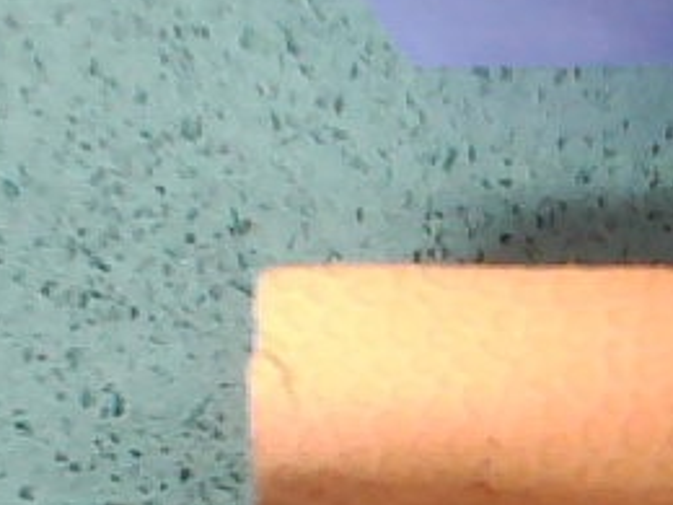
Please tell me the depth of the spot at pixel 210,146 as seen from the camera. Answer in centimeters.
20.4 centimeters
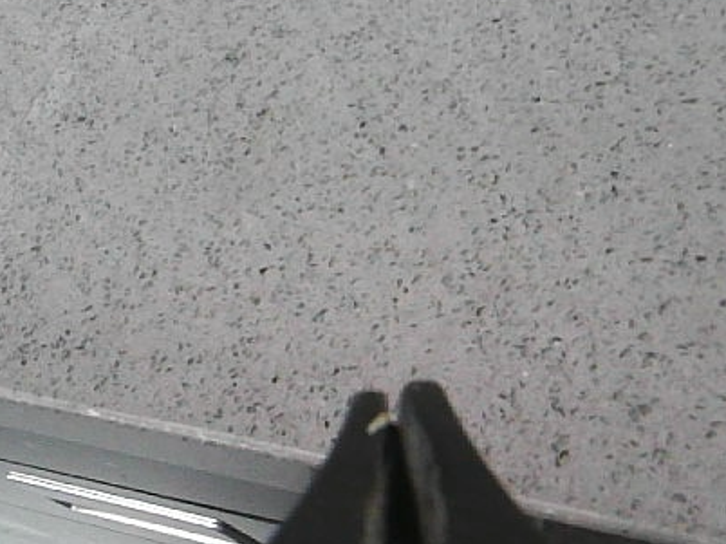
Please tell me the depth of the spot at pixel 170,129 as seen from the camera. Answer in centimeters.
33.5 centimeters
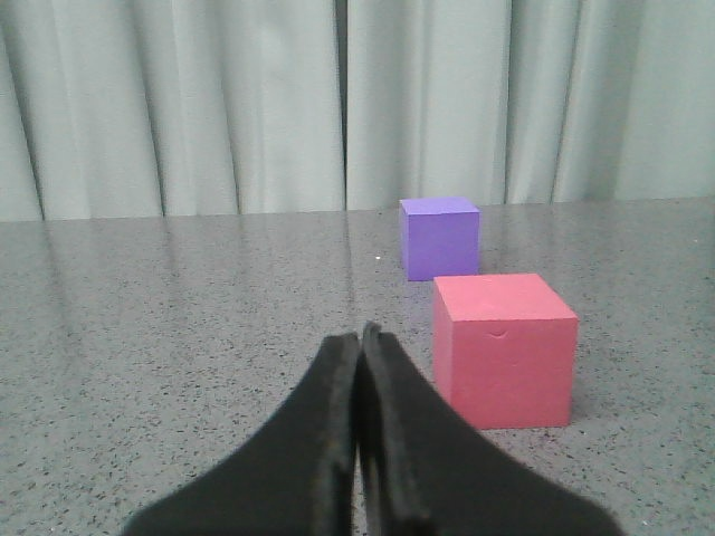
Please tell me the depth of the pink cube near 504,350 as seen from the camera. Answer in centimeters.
26.2 centimeters
